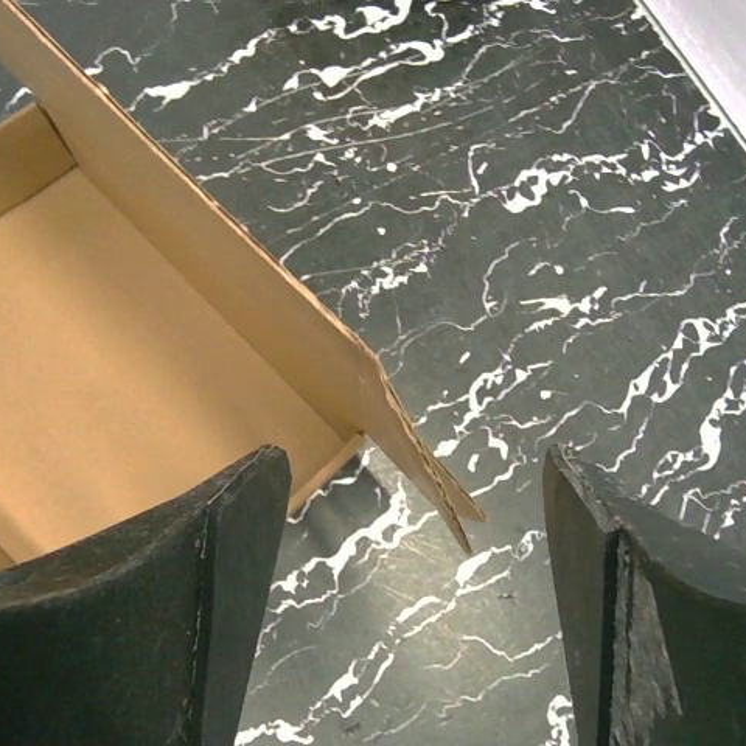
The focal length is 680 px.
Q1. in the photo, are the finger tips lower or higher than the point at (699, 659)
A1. higher

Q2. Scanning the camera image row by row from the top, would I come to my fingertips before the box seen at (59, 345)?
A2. no

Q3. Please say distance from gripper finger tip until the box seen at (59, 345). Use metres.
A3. 0.336 metres

